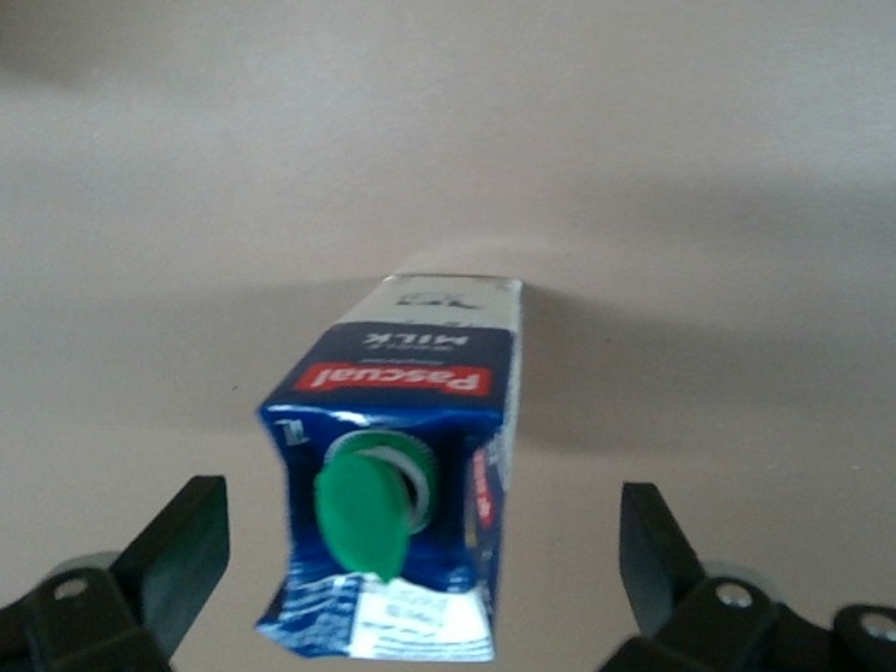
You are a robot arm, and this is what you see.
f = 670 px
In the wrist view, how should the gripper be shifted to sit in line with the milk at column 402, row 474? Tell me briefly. About 0.3 in to the left and 0.2 in up.
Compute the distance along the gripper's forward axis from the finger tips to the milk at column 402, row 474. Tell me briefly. Roughly 0.5 in ahead of the tips.
